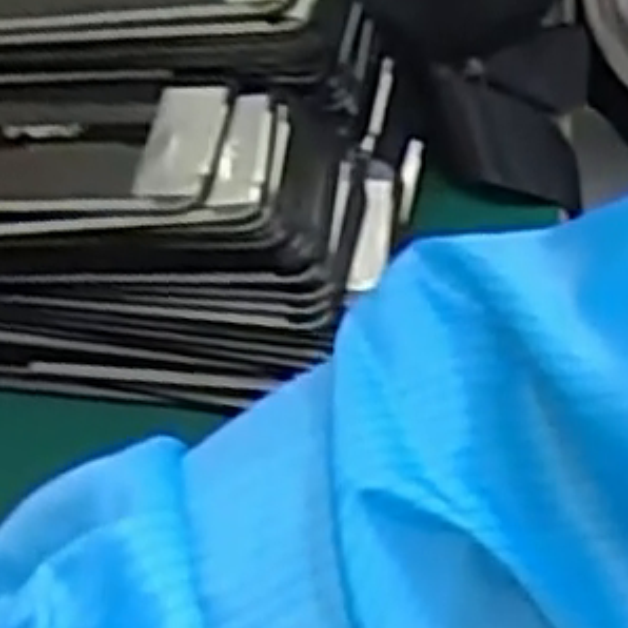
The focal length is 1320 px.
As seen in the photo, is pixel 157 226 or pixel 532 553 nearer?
pixel 532 553

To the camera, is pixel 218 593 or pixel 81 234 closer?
pixel 218 593

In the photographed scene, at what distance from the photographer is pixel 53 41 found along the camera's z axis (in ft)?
1.522

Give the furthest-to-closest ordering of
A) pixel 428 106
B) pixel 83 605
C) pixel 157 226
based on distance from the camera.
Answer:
pixel 428 106, pixel 157 226, pixel 83 605

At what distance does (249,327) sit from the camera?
1.442 feet

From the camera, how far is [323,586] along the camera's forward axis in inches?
13.10

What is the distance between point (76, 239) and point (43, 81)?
79 mm

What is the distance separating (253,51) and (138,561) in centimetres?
20.6

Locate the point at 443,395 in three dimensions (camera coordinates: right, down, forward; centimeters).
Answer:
(3.3, 2.1, 34.3)

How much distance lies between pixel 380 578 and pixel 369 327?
70 millimetres

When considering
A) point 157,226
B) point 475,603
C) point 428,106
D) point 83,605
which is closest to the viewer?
point 83,605

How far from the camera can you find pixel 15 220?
422mm

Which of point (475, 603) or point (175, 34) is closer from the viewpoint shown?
point (475, 603)

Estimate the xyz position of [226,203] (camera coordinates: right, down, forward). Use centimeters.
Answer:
(-2.7, -3.4, 41.7)

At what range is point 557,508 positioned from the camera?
346 millimetres

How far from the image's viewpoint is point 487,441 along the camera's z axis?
1.119ft

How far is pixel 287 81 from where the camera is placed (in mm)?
462

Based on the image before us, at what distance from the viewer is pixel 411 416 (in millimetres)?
340

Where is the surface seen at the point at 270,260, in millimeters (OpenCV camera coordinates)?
(-14, -17, 421)

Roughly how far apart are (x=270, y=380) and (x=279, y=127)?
3.30 inches

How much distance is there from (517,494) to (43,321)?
188mm

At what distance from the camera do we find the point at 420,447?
334 mm
